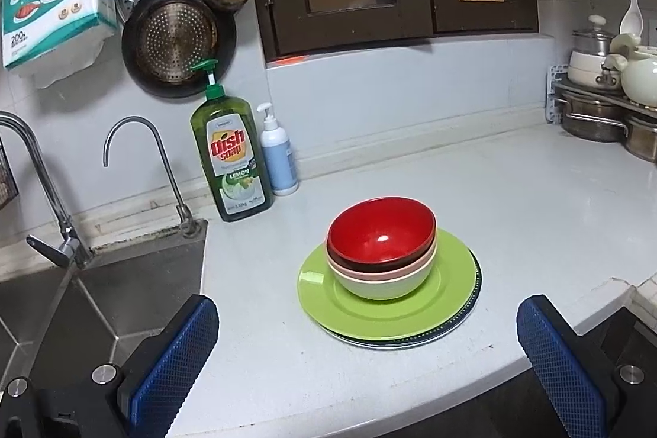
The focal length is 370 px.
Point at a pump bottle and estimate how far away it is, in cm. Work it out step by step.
Location: (277, 153)
Endpoints: (266, 103), (287, 194)
Span in pixels = √((287 − 266)² + (194 − 103)²) = 93 px
True span ≈ 16.4 cm
Depth = focal length × true span ÷ span in pixels = 370 × 16.4 ÷ 93 = 65.2 cm
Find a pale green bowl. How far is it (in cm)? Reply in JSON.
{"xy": [390, 284], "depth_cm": 33.0}
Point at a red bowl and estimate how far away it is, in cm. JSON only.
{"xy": [381, 237], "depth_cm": 40.9}
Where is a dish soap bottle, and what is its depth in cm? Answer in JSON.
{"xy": [233, 159], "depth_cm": 53.6}
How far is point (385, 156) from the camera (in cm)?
72.7
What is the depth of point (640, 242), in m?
0.389
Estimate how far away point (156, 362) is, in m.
0.069
